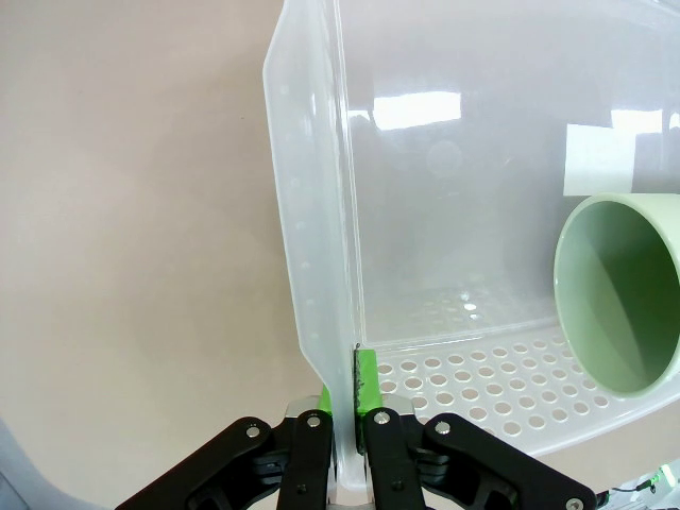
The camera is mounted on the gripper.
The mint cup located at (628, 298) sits 19cm from the camera.
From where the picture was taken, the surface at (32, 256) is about 21cm away.
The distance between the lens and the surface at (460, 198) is 19cm.
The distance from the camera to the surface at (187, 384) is 24cm.
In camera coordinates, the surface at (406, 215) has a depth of 20cm.
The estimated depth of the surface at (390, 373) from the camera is 21cm.
